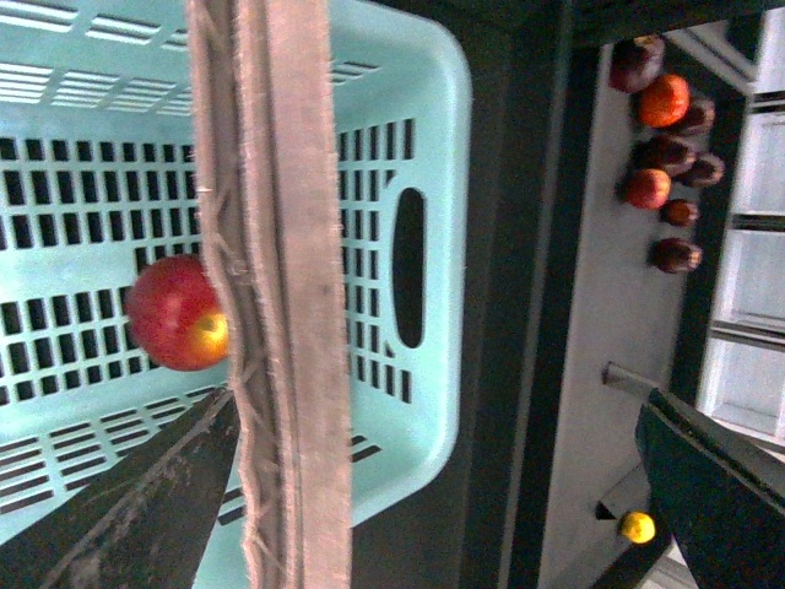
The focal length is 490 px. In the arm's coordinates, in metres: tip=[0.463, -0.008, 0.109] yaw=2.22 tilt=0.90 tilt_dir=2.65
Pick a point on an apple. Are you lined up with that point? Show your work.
Apple: pixel (178, 322)
Where the gripper would land, going straight down: (19, 259)
Error right in the image ≈ 0.061 m
Error up in the image ≈ -0.036 m
Image right, in the arm's axes = (cos(yaw), sin(yaw)) = (cos(2.22), sin(2.22)) = (-0.605, 0.797)
Image up, in the arm's axes = (-sin(yaw), cos(yaw)) = (-0.797, -0.605)
Move = error right * image right + error up * image up = 0.061 * (-0.605, 0.797) + (-0.036) * (-0.797, -0.605) = (-0.008, 0.070) m
Goal = tip + move = (0.463, -0.008) + (-0.008, 0.070) = (0.455, 0.062) m
Distance to move = sqrt((-0.008)^2 + 0.070^2) = 0.070 m
Lined up (within 0.02 m)? 0.070 >= 0.02, so no
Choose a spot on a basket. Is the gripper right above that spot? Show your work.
Basket: pixel (99, 190)
Where the gripper would land, going straight down: (19, 259)
Error right in the image ≈ 0.047 m
Error up in the image ≈ 0.044 m
Image right, in the arm's axes = (cos(yaw), sin(yaw)) = (cos(2.22), sin(2.22)) = (-0.605, 0.797)
Image up, in the arm's axes = (-sin(yaw), cos(yaw)) = (-0.797, -0.605)
Move = error right * image right + error up * image up = 0.047 * (-0.605, 0.797) + 0.044 * (-0.797, -0.605) = (-0.064, 0.011) m
Goal = tip + move = (0.463, -0.008) + (-0.064, 0.011) = (0.399, 0.003) m
Distance to move = sqrt((-0.064)^2 + 0.011^2) = 0.065 m
Lined up (within 0.02 m)? 0.065 >= 0.02, so no
